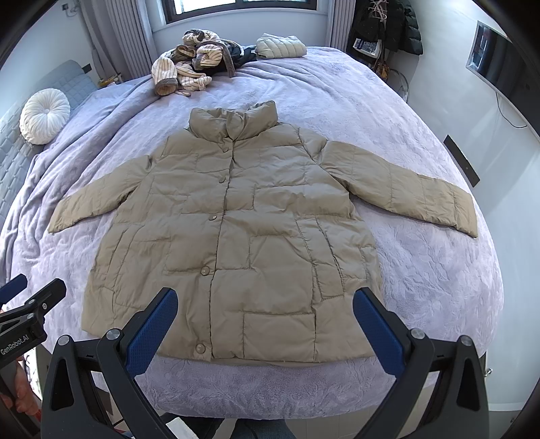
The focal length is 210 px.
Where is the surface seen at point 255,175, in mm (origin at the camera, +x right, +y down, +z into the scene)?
(-21, -120, 445)

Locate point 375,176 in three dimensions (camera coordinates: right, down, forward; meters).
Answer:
(0.252, -0.122, 0.417)

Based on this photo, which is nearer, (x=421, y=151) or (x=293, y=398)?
(x=293, y=398)

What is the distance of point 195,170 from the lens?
470 mm

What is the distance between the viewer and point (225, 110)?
52.6 centimetres

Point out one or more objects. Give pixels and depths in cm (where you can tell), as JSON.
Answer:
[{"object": "soft lilac blanket", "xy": [421, 270], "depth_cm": 32.8}, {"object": "screen", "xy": [496, 64]}]

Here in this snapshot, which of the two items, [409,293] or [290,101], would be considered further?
[290,101]

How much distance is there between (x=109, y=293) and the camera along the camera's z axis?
0.306m

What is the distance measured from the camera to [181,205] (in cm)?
41.3

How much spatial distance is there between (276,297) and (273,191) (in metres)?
0.209

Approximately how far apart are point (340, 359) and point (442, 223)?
38.5cm

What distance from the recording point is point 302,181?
417mm

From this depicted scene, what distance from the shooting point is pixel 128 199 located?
0.434 m

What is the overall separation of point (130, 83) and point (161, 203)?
55.59 inches

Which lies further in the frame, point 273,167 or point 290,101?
point 290,101

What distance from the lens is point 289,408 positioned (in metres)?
0.232

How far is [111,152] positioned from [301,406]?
92.2cm

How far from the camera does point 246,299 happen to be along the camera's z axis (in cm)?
29.5
